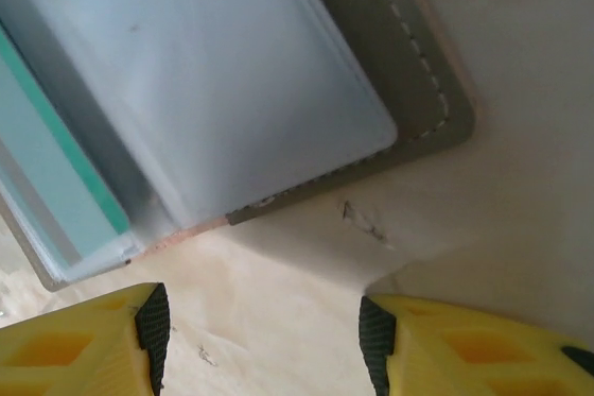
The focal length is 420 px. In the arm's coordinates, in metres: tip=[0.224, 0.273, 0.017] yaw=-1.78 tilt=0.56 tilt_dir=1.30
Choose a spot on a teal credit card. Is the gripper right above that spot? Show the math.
Teal credit card: pixel (69, 214)
Going straight down, the gripper lands at: (285, 284)
Error right in the picture: about -0.059 m
Error up in the picture: about 0.008 m
Picture right, in the arm's axes = (cos(yaw), sin(yaw)) = (cos(-1.78), sin(-1.78)) = (-0.208, -0.978)
Picture up, in the arm's axes = (-sin(yaw), cos(yaw)) = (0.978, -0.208)
Move = error right * picture right + error up * picture up = -0.059 * (-0.208, -0.978) + 0.008 * (0.978, -0.208) = (0.020, 0.056) m
New position = tip + move = (0.224, 0.273) + (0.020, 0.056) = (0.244, 0.329) m
Distance to move = sqrt(0.020^2 + 0.056^2) = 0.059 m
Lined up (within 0.02 m)? 0.059 >= 0.02, so no
